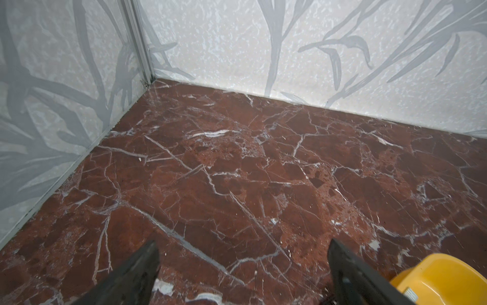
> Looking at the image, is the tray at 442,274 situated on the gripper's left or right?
right
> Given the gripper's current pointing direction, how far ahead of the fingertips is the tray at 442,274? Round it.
approx. 0.08 metres
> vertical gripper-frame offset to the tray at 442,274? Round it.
0.17 metres down
